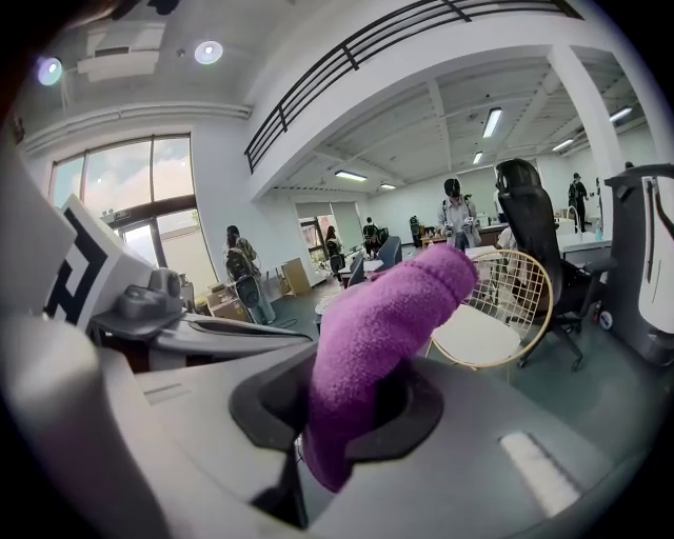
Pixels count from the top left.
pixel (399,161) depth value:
3.7 m
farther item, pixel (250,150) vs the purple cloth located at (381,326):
pixel (250,150)
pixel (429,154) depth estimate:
3.3 m
